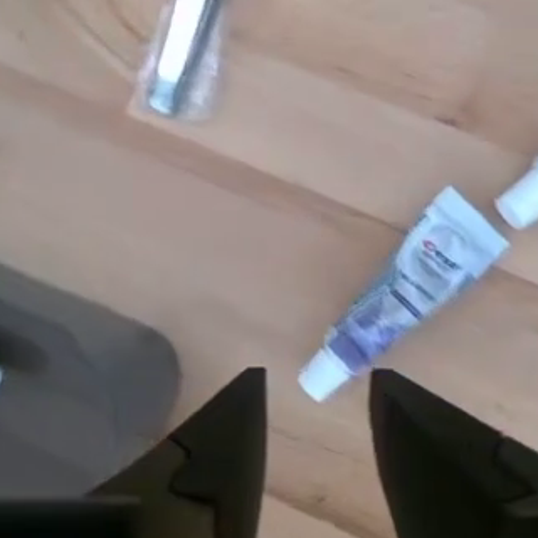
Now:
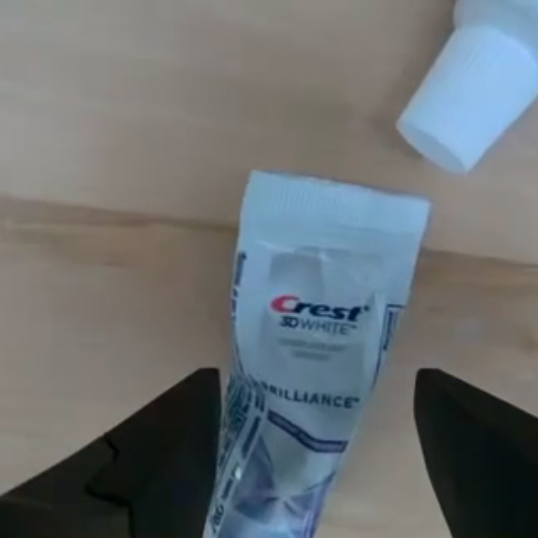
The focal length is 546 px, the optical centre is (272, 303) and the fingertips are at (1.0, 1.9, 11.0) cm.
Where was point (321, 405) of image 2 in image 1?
[420, 292]
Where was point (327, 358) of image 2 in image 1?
[433, 277]
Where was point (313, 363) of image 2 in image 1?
[426, 275]
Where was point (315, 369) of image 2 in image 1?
[426, 277]
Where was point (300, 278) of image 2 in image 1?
[442, 237]
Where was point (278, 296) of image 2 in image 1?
[428, 240]
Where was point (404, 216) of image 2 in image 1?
[494, 239]
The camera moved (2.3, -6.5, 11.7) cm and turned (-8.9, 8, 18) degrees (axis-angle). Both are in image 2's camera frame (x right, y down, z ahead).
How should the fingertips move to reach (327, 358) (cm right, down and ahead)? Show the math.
Same point in image 1: (433, 277)
Lens distortion: small
With the camera's turn undone = (433, 277) rotated by (8.9, -8, -18) degrees = (328, 157)
Shift in y = 157 - 358 = -201 px
Pixels from centre = 157 - 303 = -146 px
Depth = (focal length * move down - pixels from centre * move ahead) / shift = (546 * (-6.5) - (-146) * 11.7) / (-201) = (-3549 - (-1708.2)) / (-201) = -1840.8 / (-201) = 9.2 cm
Right of the camera = (x - centre x) * depth / focal length = (327 - 272) * 9.2 / 546 = 0.9 cm
Down from the camera = (y - centre y) * depth / focal length = (358 - 303) * 9.2 / 546 = 0.9 cm
From the fingertips = (right, down, depth) - fingertips = (0.9, 0.9, 9.2) - (1.0, 1.9, 11.0) = (-0.1, -1.0, -1.8) cm
Is that point where the fingertips would close? maybe
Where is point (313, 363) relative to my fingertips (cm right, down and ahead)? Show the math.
Same point in image 1: (426, 275)
Lens distortion: small
With the camera's turn undone = (426, 275) rotated by (8.9, -8, -18) degrees = (321, 157)
Shift in y = 157 - 363 = -206 px
Pixels from centre = 157 - 303 = -146 px
Depth = (focal length * move down - pixels from centre * move ahead) / shift = (546 * (-6.5) - (-146) * 11.7) / (-206) = (-3549 - (-1708.2)) / (-206) = -1840.8 / (-206) = 8.9 cm
Right of the camera = (x - centre x) * depth / focal length = (313 - 272) * 8.9 / 546 = 0.7 cm
Down from the camera = (y - centre y) * depth / focal length = (363 - 303) * 8.9 / 546 = 1.0 cm
From the fingertips = (right, down, depth) - fingertips = (0.7, 1.0, 8.9) - (1.0, 1.9, 11.0) = (-0.3, -0.9, -2.1) cm
Is that point where the fingertips would close? maybe
